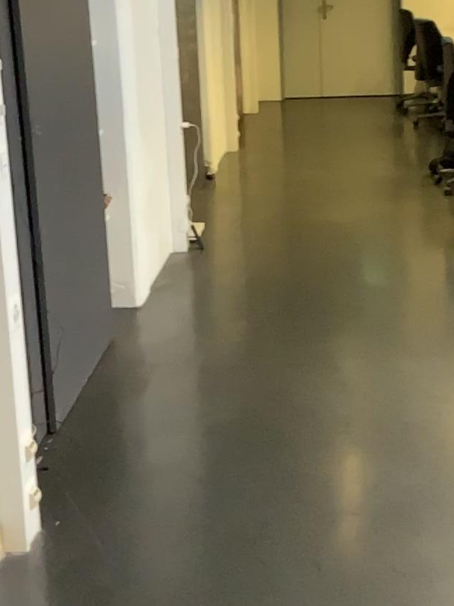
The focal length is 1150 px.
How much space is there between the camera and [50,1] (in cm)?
399

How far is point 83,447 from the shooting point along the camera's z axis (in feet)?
13.0

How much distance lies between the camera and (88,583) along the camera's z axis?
3168mm

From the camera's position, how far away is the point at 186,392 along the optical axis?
4375 mm

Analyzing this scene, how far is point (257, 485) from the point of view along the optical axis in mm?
3629

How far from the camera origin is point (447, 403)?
13.6 ft

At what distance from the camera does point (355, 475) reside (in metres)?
3.66

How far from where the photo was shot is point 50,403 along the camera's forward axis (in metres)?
4.22

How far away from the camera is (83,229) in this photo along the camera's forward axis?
4605mm
